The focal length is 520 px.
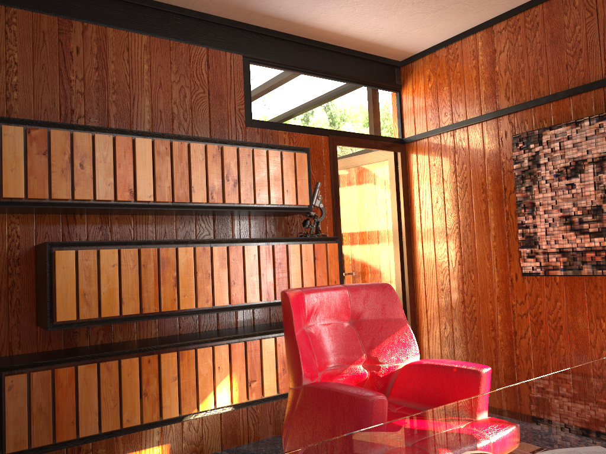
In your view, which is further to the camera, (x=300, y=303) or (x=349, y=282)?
(x=349, y=282)

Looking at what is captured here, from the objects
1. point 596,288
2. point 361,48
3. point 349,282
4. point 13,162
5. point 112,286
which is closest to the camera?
point 13,162

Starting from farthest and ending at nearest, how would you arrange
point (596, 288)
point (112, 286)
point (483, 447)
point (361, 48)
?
point (361, 48) > point (596, 288) > point (112, 286) > point (483, 447)

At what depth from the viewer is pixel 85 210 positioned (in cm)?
249

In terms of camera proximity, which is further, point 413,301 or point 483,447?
point 413,301

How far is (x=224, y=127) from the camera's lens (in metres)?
3.19

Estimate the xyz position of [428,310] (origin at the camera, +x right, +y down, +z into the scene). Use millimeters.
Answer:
(926, 615, 3883)

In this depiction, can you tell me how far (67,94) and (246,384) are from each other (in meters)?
1.78

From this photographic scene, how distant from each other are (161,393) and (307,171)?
1.47 m

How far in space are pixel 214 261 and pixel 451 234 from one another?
180 cm

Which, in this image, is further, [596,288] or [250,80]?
[250,80]

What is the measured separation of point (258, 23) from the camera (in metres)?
3.33

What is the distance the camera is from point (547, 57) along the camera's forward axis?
312cm

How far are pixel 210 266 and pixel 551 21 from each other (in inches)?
96.0

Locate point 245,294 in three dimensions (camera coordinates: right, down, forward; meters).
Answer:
(-0.31, 0.36, 2.83)

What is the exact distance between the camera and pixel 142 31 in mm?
2940

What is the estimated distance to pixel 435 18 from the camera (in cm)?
336

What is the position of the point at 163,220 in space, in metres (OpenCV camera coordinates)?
(-0.78, -0.04, 2.92)

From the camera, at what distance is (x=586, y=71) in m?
2.93

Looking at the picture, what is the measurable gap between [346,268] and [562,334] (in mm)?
1812

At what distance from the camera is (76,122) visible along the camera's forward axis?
270 centimetres

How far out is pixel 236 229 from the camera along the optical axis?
3.18 m

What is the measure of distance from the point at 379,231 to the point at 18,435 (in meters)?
2.82
